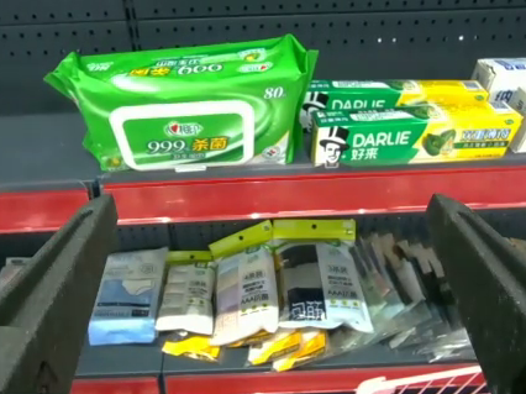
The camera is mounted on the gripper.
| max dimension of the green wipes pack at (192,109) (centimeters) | 18.1 |
